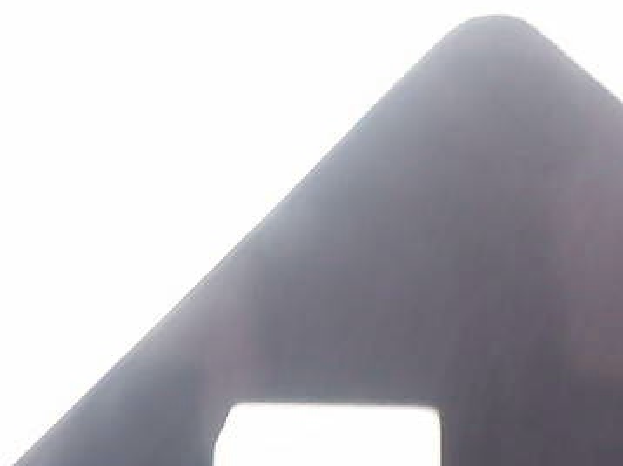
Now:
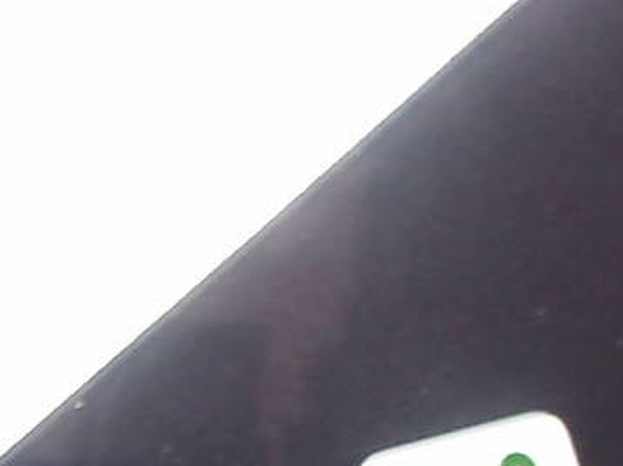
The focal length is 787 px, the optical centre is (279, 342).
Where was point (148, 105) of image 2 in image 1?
[1, 288]
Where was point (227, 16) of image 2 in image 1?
[63, 218]
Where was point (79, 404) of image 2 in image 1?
out of view
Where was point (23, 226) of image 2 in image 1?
out of view
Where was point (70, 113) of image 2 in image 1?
out of view
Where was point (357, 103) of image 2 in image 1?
[169, 281]
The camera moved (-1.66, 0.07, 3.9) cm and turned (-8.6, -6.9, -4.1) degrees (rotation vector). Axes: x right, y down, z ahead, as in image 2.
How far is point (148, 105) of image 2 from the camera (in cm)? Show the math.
In image 1: (1, 288)
Lens distortion: small
Without the rotation = (1, 288) rotated by (8.6, 6.9, 4.1) degrees = (107, 155)
Parallax in y = 155 - 105 = 50 px
Pixels from centre = 155 - 342 = -187 px
Depth = (focal length * move down - pixels from centre * move ahead) / parallax = (787 * 0.07 - (-187) * 3.9) / 50 = (55.09 - (-729.3)) / 50 = 784.39 / 50 = 15.7 cm
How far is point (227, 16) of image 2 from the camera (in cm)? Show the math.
In image 1: (63, 218)
Lens distortion: small
Without the rotation = (63, 218) rotated by (8.6, 6.9, 4.1) degrees = (170, 86)
Parallax in y = 86 - 16 = 70 px
Pixels from centre = 86 - 342 = -256 px
Depth = (focal length * move down - pixels from centre * move ahead) / parallax = (787 * 0.07 - (-256) * 3.9) / 70 = (55.09 - (-998.4)) / 70 = 1053.49 / 70 = 15.0 cm
